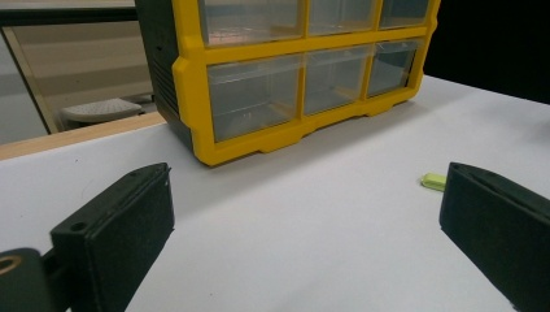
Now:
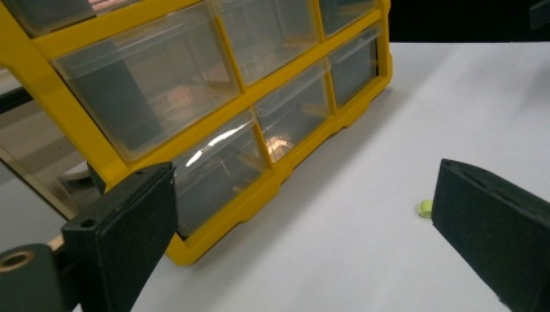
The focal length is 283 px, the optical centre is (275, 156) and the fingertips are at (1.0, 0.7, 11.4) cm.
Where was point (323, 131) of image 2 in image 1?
[349, 110]
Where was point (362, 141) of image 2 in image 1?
[380, 128]
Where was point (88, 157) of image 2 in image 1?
[179, 19]
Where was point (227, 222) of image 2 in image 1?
[251, 145]
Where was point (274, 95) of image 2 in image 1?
[326, 53]
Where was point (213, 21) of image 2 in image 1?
out of view
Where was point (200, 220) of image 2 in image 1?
[229, 135]
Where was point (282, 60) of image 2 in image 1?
[340, 29]
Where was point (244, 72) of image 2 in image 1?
[310, 22]
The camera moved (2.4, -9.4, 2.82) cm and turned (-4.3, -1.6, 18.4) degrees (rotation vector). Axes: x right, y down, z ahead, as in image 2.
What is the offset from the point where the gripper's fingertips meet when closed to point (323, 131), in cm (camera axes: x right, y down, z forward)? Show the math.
Same point in image 1: (349, 110)
Lens distortion: small
With the camera's turn undone = (349, 110) rotated by (4.3, 1.6, -18.4) degrees = (337, 65)
Parallax in y = 65 − 131 = -66 px
Pixels from centre = 65 − 156 = -91 px
Depth = (focal length × move down − pixels from centre × move ahead) / parallax = (283 × (-9.4) − (-91) × 2.82) / (-66) = (-2660.2 − (-256.62)) / (-66) = -2403.58 / (-66) = 36.4 cm
Right of the camera = (x − centre x) × depth / focal length = (323 − 275) × 36.4 / 283 = 6.2 cm
Down from the camera = (y − centre y) × depth / focal length = (131 − 156) × 36.4 / 283 = -3.2 cm
Offset = (right, down, depth) − fingertips = (6.2, -3.2, 36.4) − (1.0, 0.7, 11.4) = (5.2, -3.9, 25.0) cm
Between the fingers? no
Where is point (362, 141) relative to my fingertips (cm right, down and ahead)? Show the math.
Same point in image 1: (380, 128)
Lens distortion: small
With the camera's turn undone = (380, 128) rotated by (4.3, 1.6, -18.4) degrees = (373, 72)
Parallax in y = 72 − 141 = -69 px
Pixels from centre = 72 − 156 = -84 px
Depth = (focal length × move down − pixels from centre × move ahead) / parallax = (283 × (-9.4) − (-84) × 2.82) / (-69) = (-2660.2 − (-236.88)) / (-69) = -2423.32 / (-69) = 35.1 cm
Right of the camera = (x − centre x) × depth / focal length = (362 − 275) × 35.1 / 283 = 10.8 cm
Down from the camera = (y − centre y) × depth / focal length = (141 − 156) × 35.1 / 283 = -1.9 cm
Offset = (right, down, depth) − fingertips = (10.8, -1.9, 35.1) − (1.0, 0.7, 11.4) = (9.8, -2.6, 23.7) cm
Between the fingers? no
